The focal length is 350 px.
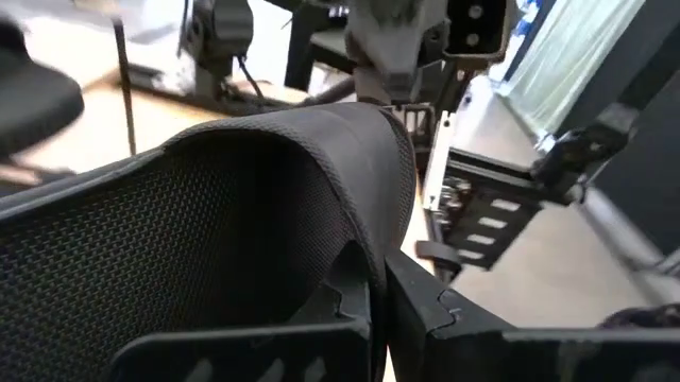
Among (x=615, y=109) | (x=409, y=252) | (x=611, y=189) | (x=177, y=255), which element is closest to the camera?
(x=177, y=255)

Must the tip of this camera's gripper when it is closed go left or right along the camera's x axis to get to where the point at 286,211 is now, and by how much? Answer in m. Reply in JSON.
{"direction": "left", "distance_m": 0.033}

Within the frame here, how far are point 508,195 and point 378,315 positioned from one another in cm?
61.5

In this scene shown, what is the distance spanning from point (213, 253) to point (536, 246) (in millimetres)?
2602

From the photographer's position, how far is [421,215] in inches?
19.56

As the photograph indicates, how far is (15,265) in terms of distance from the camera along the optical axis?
0.277 ft

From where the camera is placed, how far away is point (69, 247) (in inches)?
3.65

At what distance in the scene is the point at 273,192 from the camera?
0.453ft

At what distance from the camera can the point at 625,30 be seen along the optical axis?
2916 millimetres

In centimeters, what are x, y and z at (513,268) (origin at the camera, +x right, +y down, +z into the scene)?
(103.1, 44.9, 206.4)

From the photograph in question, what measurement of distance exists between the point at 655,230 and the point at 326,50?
3049 mm

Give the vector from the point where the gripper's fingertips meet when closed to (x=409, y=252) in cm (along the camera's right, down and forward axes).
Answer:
(7.3, 5.3, 32.1)

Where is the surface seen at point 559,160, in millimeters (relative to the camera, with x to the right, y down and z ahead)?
(380, -60, 599)

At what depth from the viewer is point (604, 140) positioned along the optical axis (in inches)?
21.32

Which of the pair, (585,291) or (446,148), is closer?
(446,148)

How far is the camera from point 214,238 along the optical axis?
12.5 cm

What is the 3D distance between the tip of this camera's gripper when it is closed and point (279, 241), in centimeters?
4.9

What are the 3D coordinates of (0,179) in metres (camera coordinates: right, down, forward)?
(-0.348, -0.015, 0.347)

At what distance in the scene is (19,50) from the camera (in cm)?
21.0

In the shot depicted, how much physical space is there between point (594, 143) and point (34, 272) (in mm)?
679

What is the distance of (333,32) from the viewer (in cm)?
90.5

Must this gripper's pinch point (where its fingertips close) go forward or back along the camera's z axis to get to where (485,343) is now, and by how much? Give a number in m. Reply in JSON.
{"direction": "back", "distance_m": 0.068}

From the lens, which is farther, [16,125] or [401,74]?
[401,74]

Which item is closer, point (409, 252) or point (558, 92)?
point (409, 252)

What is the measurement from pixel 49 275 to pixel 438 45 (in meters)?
0.255

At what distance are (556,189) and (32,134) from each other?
0.703 m

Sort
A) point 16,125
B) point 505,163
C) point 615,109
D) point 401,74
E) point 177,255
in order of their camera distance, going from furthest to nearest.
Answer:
point 505,163 > point 615,109 > point 401,74 > point 16,125 > point 177,255
